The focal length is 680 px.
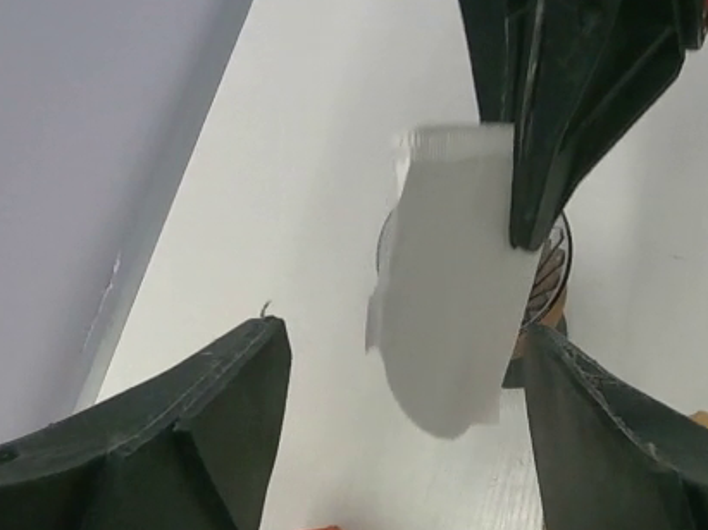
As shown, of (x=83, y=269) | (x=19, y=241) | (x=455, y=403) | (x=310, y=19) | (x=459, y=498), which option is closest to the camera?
(x=455, y=403)

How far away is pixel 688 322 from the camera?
503mm

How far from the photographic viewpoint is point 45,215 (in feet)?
2.006

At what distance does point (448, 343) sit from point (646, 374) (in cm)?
36.4

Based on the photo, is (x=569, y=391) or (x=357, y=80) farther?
(x=357, y=80)

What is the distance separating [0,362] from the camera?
0.602 meters

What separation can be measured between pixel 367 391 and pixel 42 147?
0.343 meters

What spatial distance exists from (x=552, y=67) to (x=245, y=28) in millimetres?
648

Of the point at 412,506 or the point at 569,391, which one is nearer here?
the point at 569,391

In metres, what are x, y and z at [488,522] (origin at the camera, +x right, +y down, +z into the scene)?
(0.102, 0.195, 0.504)

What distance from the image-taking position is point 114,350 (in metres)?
0.668

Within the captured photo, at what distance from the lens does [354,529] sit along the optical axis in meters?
0.536

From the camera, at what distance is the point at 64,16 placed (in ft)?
1.925

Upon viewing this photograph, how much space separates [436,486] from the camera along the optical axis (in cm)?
52.6

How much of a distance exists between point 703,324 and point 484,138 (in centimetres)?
41.0

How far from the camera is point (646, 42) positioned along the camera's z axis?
18.7cm

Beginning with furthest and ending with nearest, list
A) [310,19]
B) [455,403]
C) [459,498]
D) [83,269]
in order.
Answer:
[310,19] → [83,269] → [459,498] → [455,403]

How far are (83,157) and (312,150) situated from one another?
0.208 m

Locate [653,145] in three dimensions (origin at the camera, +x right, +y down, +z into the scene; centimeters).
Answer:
(26.1, -10.4, 56.1)

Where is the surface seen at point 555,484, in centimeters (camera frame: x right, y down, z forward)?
(3.3, 3.6, 10.8)

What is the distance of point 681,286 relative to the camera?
0.514 meters

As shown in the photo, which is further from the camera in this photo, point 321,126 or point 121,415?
point 321,126

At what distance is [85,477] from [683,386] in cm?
50.9
